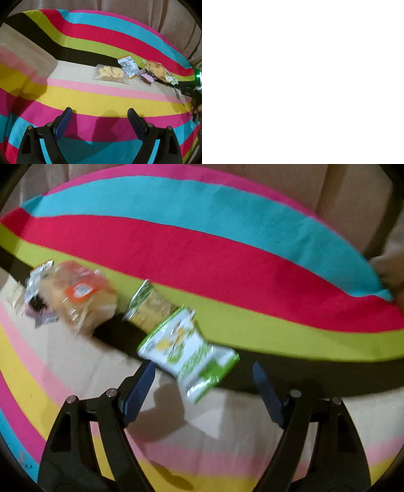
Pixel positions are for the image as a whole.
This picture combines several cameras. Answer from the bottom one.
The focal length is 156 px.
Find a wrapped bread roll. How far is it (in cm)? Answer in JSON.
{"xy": [81, 293], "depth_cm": 9.9}
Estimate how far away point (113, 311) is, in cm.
12.7
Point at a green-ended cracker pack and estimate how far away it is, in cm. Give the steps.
Pixel: (151, 305)
Opposite edges: (133, 324), (161, 294)
Size in the image = √((161 − 133)² + (324 − 294)²) = 41 px
True size ≈ 4.0 cm
Depth = focal length × true size / size in the image = 156 × 4.0 / 41 = 15.2 cm
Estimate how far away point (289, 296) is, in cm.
14.9
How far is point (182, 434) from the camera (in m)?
0.101
